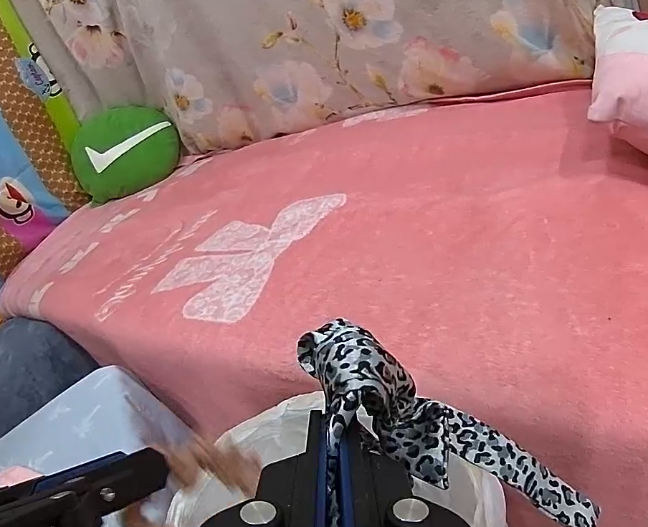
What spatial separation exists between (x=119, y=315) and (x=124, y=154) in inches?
31.63

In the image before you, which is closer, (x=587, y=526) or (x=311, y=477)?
(x=311, y=477)

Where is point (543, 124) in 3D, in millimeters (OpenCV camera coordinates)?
(335, -224, 605)

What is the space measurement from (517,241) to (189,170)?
1030 mm

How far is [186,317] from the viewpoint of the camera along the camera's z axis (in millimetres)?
514

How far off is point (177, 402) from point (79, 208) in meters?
0.975

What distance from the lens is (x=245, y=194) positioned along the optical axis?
31.74 inches

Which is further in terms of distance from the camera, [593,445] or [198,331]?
[198,331]

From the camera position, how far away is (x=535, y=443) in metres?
0.266

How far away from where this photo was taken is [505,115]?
686 mm

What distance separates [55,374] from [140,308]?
0.433m

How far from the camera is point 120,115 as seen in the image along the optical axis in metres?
1.246

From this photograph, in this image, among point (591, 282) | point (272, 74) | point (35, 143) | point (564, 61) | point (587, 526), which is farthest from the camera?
point (35, 143)

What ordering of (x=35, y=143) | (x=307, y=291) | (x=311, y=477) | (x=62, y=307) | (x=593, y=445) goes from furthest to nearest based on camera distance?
(x=35, y=143) → (x=62, y=307) → (x=307, y=291) → (x=593, y=445) → (x=311, y=477)

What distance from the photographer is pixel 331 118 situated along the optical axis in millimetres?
1034

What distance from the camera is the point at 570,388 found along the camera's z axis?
26.4cm

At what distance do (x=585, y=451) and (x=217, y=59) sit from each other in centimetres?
109.8

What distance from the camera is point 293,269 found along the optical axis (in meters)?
0.522

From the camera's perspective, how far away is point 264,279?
1.712ft

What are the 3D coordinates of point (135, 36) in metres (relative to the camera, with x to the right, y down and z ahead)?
(-0.526, -0.653, 1.056)

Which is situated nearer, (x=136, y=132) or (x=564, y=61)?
(x=564, y=61)

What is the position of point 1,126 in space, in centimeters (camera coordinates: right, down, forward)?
(-93.0, -43.1, 99.7)

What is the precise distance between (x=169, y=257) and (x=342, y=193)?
29.9 cm
